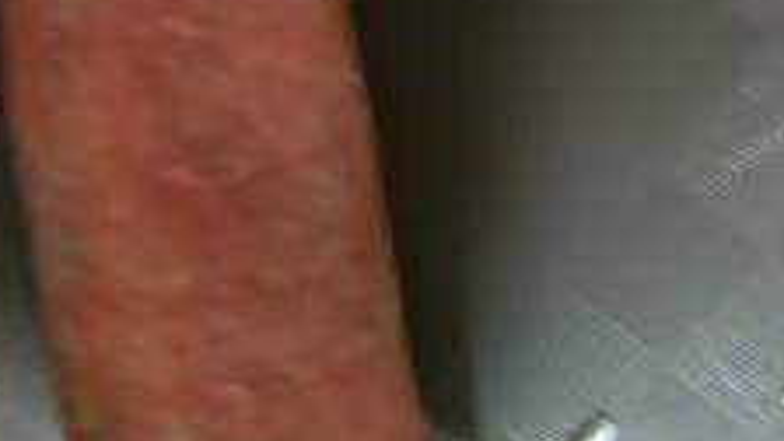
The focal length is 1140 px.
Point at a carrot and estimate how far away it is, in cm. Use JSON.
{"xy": [194, 120], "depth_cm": 6.7}
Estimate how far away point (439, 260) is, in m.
0.09
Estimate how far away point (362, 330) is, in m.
0.07
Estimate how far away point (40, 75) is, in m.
0.07
